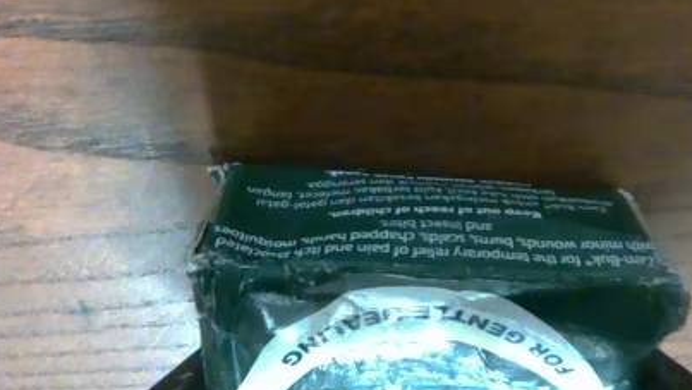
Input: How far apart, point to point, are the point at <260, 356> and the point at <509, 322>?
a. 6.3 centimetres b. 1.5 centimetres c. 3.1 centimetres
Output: c.
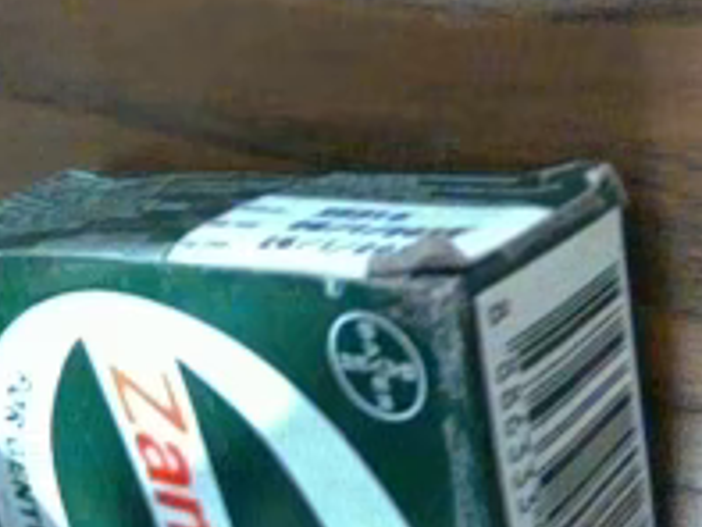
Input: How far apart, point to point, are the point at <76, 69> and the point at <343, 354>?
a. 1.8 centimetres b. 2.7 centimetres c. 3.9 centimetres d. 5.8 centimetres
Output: d.
